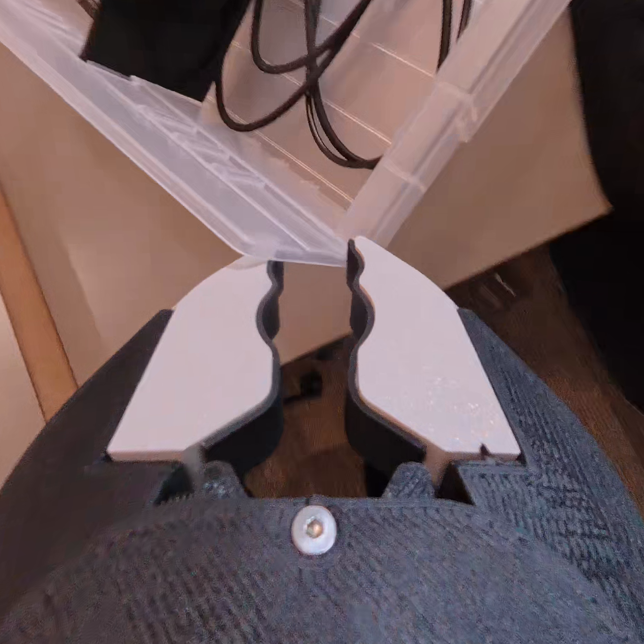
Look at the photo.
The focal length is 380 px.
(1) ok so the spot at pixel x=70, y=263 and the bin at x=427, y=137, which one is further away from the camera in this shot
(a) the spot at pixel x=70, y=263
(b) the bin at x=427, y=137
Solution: (a)
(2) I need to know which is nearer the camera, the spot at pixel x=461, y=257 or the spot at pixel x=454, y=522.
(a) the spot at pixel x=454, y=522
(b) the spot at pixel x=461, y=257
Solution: (a)
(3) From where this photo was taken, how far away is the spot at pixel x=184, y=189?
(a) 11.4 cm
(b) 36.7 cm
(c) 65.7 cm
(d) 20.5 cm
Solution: (a)
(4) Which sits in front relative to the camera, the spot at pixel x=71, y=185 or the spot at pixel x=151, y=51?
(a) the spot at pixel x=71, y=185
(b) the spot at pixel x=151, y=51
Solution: (b)
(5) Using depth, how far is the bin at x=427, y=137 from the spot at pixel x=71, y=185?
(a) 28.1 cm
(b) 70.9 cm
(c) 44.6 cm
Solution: (a)
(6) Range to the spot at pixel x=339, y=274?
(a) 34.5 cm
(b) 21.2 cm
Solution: (b)
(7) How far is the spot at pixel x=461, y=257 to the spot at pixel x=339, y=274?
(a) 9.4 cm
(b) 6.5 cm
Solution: (b)
